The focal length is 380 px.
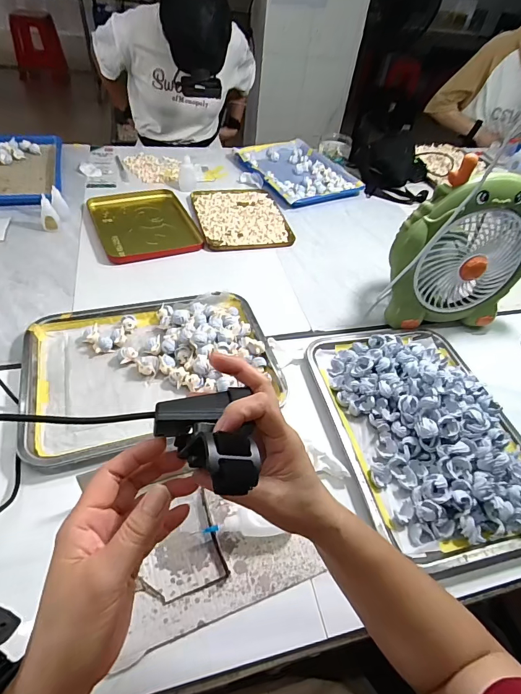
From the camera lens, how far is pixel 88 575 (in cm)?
20.5

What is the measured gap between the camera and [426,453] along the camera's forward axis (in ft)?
1.603

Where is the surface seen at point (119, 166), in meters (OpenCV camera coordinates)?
(-0.377, -0.485, 1.020)

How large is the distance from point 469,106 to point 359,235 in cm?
97.3

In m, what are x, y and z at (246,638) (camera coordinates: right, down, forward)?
(-0.013, 0.281, 0.368)

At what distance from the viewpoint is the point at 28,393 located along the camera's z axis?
19.74 inches

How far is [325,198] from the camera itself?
0.983 m

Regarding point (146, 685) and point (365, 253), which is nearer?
point (146, 685)

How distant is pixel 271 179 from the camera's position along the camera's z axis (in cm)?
100.0

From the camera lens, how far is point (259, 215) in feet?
2.928

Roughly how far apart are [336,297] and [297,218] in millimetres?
279

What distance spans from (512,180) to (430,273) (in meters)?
0.163

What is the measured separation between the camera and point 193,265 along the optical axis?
2.458 feet

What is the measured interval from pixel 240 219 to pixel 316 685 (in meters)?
0.801

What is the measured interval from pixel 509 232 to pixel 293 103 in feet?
6.168

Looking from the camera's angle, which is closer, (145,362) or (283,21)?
(145,362)

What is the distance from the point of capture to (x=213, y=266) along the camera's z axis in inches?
29.63

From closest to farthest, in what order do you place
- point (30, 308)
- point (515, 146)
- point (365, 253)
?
point (30, 308) → point (365, 253) → point (515, 146)

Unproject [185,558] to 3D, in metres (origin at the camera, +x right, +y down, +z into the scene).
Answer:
(-0.079, 0.222, 0.400)

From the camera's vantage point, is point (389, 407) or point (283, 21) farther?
point (283, 21)

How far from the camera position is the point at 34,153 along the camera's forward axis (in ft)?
3.310

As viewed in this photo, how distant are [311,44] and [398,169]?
54.60 inches

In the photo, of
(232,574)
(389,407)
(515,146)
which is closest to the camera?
(232,574)
